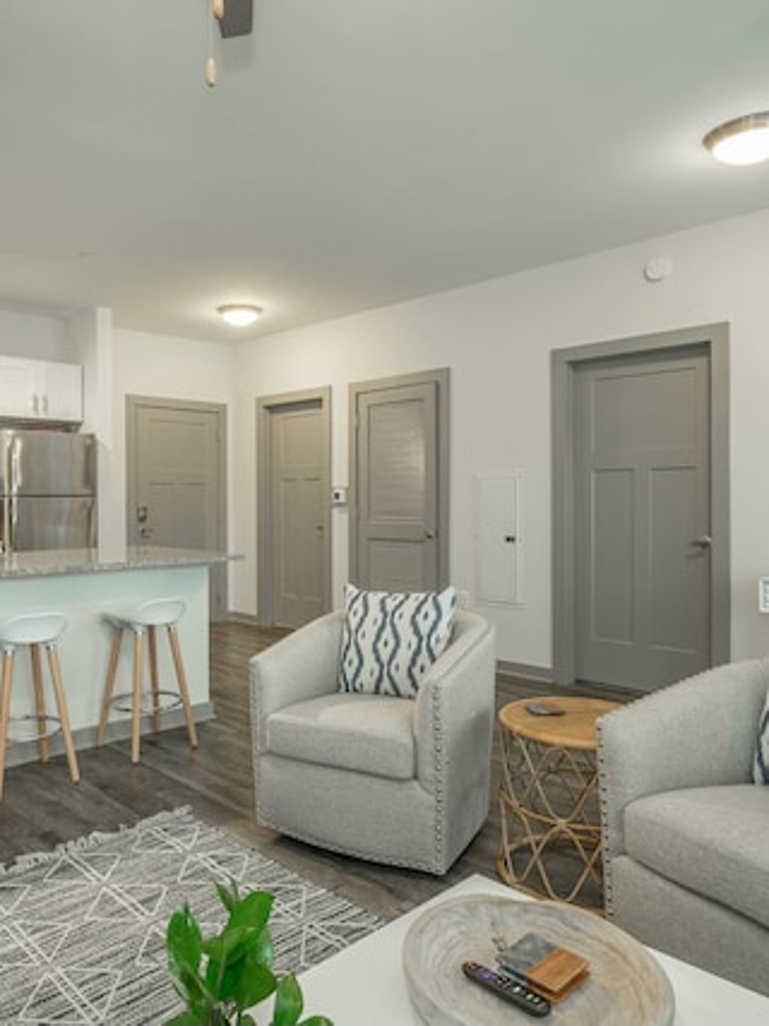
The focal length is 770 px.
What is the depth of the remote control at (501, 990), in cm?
120.6
